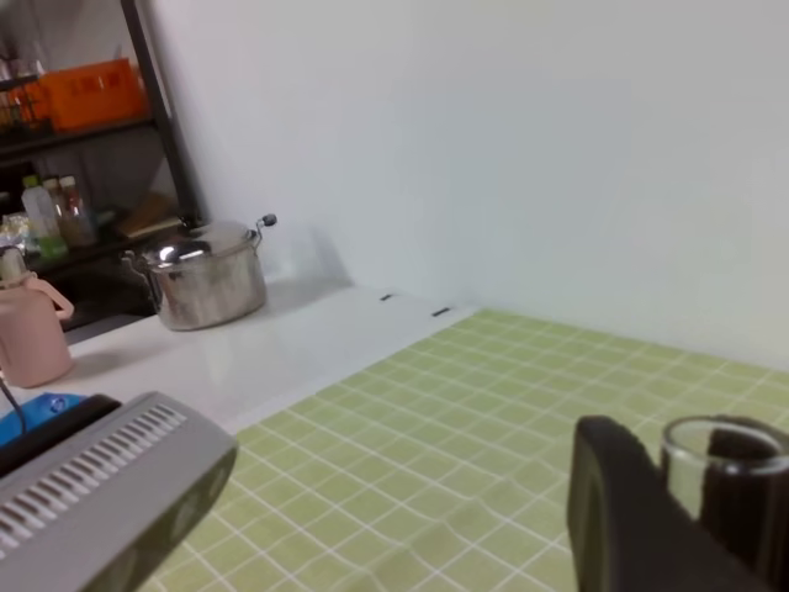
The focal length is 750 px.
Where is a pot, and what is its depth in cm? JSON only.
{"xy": [204, 276], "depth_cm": 126.3}
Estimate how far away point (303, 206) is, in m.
1.411
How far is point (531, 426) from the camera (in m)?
0.743
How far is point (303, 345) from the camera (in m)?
1.116
